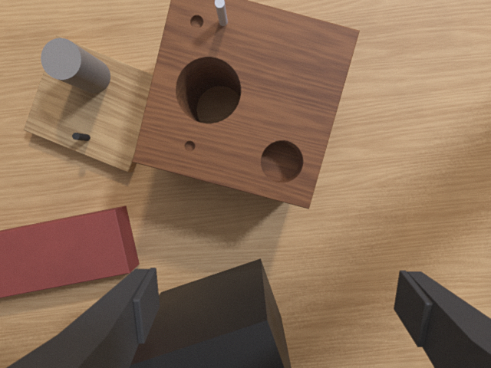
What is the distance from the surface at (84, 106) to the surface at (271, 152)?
About 147 mm.

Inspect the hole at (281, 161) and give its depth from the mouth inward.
About 17 mm.

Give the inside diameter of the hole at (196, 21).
About 7 mm.

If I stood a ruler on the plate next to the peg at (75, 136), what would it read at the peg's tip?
About 16 mm.

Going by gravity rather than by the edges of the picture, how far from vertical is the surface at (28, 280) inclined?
About 90°.

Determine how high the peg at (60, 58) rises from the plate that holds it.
About 43 mm.

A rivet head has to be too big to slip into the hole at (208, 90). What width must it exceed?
About 36 mm.

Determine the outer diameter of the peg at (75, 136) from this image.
About 5 mm.

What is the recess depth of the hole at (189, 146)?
About 3 mm.

